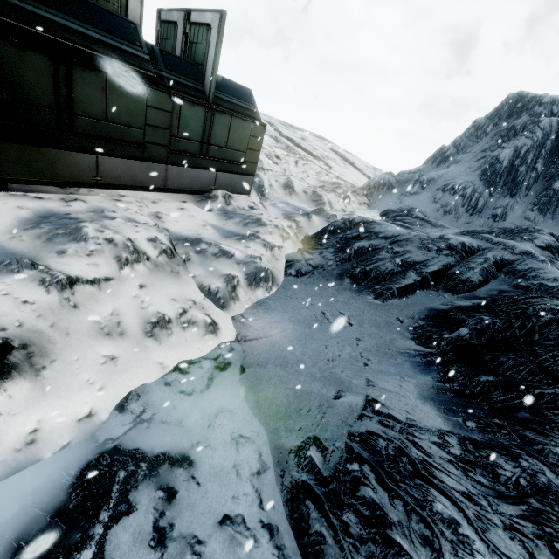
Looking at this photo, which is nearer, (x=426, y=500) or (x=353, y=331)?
(x=426, y=500)

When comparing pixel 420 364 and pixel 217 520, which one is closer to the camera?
pixel 217 520

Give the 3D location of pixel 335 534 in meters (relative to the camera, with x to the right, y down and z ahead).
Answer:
(0.58, 2.60, 2.86)

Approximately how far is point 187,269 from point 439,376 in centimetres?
537

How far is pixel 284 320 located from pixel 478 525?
158 inches

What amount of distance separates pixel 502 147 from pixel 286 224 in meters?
19.2

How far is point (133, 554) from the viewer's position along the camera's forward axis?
2.39 metres

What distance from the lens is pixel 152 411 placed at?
149 inches

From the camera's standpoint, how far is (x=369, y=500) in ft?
9.66

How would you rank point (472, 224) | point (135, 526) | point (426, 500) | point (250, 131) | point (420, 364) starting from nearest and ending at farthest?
point (135, 526)
point (426, 500)
point (420, 364)
point (250, 131)
point (472, 224)

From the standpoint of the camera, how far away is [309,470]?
3.39 m

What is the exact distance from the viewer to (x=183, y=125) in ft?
26.1

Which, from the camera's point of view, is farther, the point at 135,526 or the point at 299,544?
the point at 299,544

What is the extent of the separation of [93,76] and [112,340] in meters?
5.87

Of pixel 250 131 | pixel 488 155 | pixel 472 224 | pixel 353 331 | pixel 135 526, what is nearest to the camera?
pixel 135 526

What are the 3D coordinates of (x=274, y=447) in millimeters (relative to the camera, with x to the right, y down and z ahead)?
(-65, 2282, 3793)

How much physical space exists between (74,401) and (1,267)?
7.01 feet

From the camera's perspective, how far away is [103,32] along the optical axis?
5754 mm

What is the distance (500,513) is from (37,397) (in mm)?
5169

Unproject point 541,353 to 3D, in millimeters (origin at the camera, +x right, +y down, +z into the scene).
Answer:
(4152, 1168, 4422)

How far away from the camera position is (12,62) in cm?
519

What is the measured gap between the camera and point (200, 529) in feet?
9.05

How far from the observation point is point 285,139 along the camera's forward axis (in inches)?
1229
